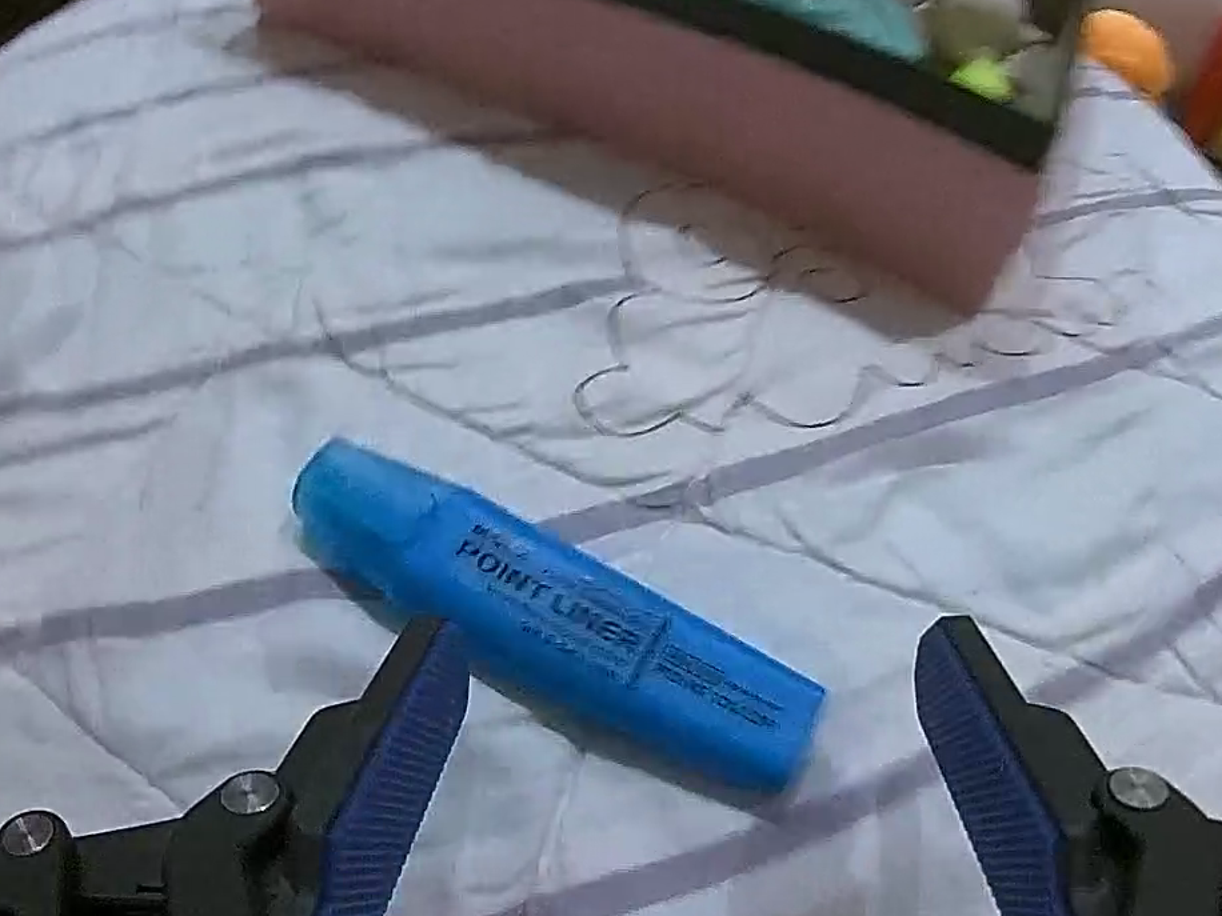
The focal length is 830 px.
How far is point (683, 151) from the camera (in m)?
0.218
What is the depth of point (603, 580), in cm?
13.4
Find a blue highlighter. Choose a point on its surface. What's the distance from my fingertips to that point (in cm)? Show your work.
Where the fingertips would meet: pixel (692, 649), depth ≈ 12.9 cm
Blue highlighter: pixel (558, 630), depth ≈ 12.8 cm
Ahead = object depth - fingertip depth = 12.8 - 12.9 = -0.1 cm
Right of the fingertips ≈ -2.2 cm
Down from the fingertips ≈ -0.3 cm
Distance = √(ahead² + right² + down²) = √((-0.1)² + (-2.2)² + (-0.3)²) = 2.2 cm
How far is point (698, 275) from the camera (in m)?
0.197
